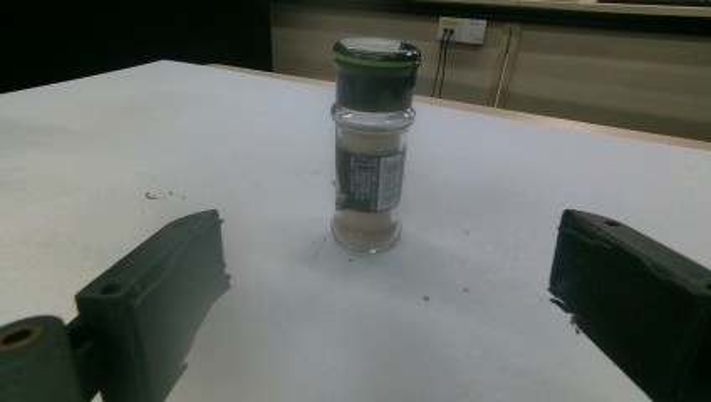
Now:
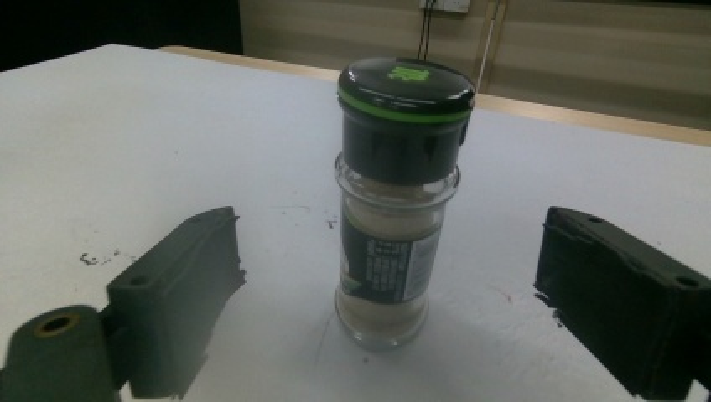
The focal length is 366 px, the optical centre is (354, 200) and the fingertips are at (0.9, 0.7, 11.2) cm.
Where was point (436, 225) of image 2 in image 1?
[400, 148]
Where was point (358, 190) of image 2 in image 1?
[345, 120]
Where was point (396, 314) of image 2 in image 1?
[373, 223]
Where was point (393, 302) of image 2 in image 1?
[370, 211]
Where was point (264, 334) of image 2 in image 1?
[276, 242]
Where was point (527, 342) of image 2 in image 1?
[475, 257]
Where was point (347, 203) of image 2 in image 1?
[338, 133]
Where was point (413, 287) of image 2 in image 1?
[385, 199]
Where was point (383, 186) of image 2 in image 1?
[362, 115]
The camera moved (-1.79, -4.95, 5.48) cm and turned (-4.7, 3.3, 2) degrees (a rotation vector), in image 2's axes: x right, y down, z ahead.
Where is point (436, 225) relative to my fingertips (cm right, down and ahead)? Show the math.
Same point in image 1: (400, 148)
Lens distortion: small
Corrected for the turn = (400, 148) rotated by (4.7, -3.3, -2) degrees = (377, 116)
Parallax in y = 116 - 225 = -109 px
Pixels from centre = 116 - 200 = -84 px
Depth = (focal length · move down - pixels from centre · move ahead) / parallax = (366 · (-4.95) - (-84) · 5.48) / (-109) = (-1811.7 - (-460.32)) / (-109) = -1351.38 / (-109) = 12.4 cm
Right of the camera = (x - centre x) · depth / focal length = (436 - 354) · 12.4 / 366 = 2.8 cm
Down from the camera = (y - centre y) · depth / focal length = (225 - 200) · 12.4 / 366 = 0.8 cm
From the fingertips = (right, down, depth) - fingertips = (2.8, 0.8, 12.4) - (0.9, 0.7, 11.2) = (1.9, 0.1, 1.2) cm
Between the fingers? maybe
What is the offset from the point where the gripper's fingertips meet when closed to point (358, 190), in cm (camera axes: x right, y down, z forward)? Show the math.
Same point in image 1: (345, 120)
Lens distortion: small
Corrected for the turn = (345, 120) rotated by (4.7, -3.3, -2) degrees = (320, 88)
Parallax in y = 88 - 190 = -102 px
Pixels from centre = 88 - 200 = -112 px
Depth = (focal length · move down - pixels from centre · move ahead) / parallax = (366 · (-4.95) - (-112) · 5.48) / (-102) = (-1811.7 - (-613.76)) / (-102) = -1197.94 / (-102) = 11.7 cm
Right of the camera = (x - centre x) · depth / focal length = (358 - 354) · 11.7 / 366 = 0.1 cm
Down from the camera = (y - centre y) · depth / focal length = (190 - 200) · 11.7 / 366 = -0.3 cm
From the fingertips = (right, down, depth) - fingertips = (0.1, -0.3, 11.7) - (0.9, 0.7, 11.2) = (-0.8, -1.0, 0.5) cm
Between the fingers? maybe
